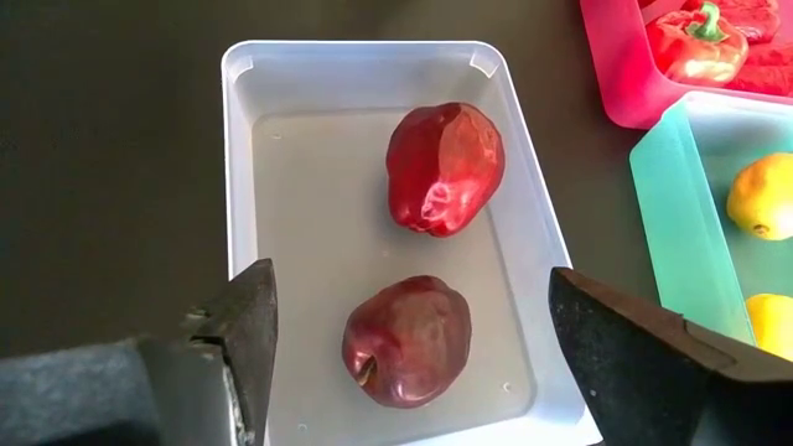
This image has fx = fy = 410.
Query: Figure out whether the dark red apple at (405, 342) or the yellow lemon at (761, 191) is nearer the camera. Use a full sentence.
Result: Weighing the yellow lemon at (761, 191) against the dark red apple at (405, 342) for camera distance, the nearer is the dark red apple.
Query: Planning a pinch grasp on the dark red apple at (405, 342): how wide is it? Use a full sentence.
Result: Width-wise, the dark red apple at (405, 342) comes in at 7.7 cm.
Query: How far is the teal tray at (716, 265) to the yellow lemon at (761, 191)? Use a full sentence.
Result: A string stretched from the teal tray at (716, 265) to the yellow lemon at (761, 191) would measure 11.4 cm.
